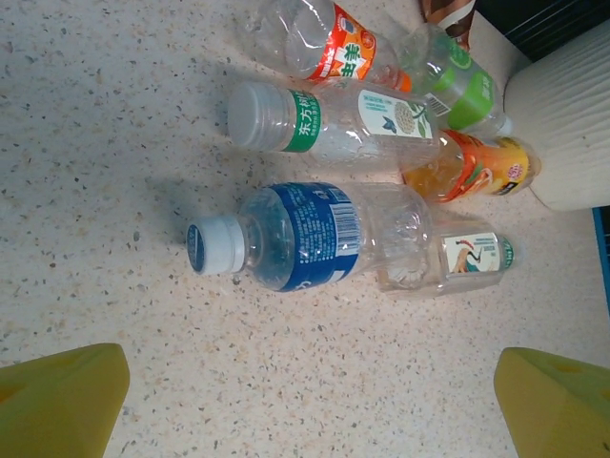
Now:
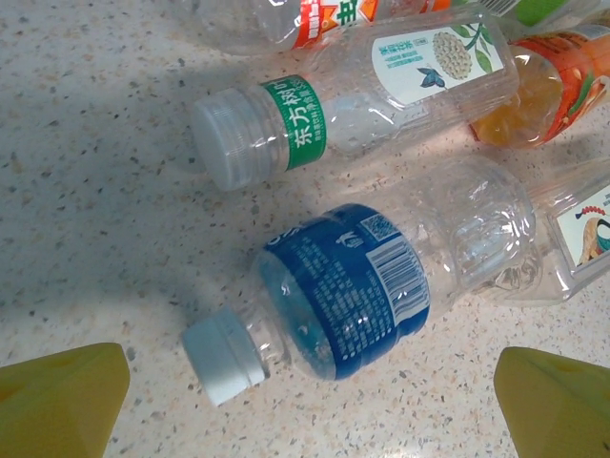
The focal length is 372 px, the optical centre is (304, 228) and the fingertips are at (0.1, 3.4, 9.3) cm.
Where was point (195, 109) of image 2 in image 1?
[242, 87]
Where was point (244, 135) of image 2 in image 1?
[271, 114]
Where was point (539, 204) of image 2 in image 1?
[437, 230]
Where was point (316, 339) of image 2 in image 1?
[285, 248]
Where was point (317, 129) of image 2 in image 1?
[314, 128]
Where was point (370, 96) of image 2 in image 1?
[352, 119]
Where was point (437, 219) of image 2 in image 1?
[374, 206]
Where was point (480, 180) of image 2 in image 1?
[404, 195]
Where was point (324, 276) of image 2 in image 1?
[302, 206]
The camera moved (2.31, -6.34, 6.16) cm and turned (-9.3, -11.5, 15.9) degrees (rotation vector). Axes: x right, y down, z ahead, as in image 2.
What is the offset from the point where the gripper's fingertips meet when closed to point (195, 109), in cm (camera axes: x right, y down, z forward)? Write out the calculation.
Match in image 1: (242, 87)
Lens distortion: small
Without the rotation = (242, 87) rotated by (9.3, 11.5, -15.9) degrees = (268, 32)
Shift in y = 32 − 109 = -77 px
Pixels from centre = 32 − 228 = -196 px
Depth = (focal length × move down − pixels from centre × move ahead) / shift = (372 × (-6.34) − (-196) × 6.16) / (-77) = (-2358.48 − (-1207.36)) / (-77) = -1151.12 / (-77) = 14.9 cm
Right of the camera = (x − centre x) × depth / focal length = (195 − 304) × 14.9 / 372 = -4.4 cm
Down from the camera = (y − centre y) × depth / focal length = (109 − 228) × 14.9 / 372 = -4.8 cm
From the fingertips = (right, down, depth) − fingertips = (-4.4, -4.8, 14.9) − (0.1, 3.4, 9.3) = (-4.5, -8.2, 5.6) cm
Is that point where the fingertips would close? no
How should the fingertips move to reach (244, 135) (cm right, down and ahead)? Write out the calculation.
Match in image 1: (271, 114)
Lens distortion: small
Without the rotation = (271, 114) rotated by (9.3, 11.5, -15.9) degrees = (305, 49)
Shift in y = 49 − 135 = -86 px
Pixels from centre = 49 − 228 = -179 px
Depth = (focal length × move down − pixels from centre × move ahead) / shift = (372 × (-6.34) − (-179) × 6.16) / (-86) = (-2358.48 − (-1102.64)) / (-86) = -1255.84 / (-86) = 14.6 cm
Right of the camera = (x − centre x) × depth / focal length = (244 − 304) × 14.6 / 372 = -2.4 cm
Down from the camera = (y − centre y) × depth / focal length = (135 − 228) × 14.6 / 372 = -3.6 cm
From the fingertips = (right, down, depth) − fingertips = (-2.4, -3.6, 14.6) − (0.1, 3.4, 9.3) = (-2.5, -7.0, 5.3) cm
Is that point where the fingertips would close? no
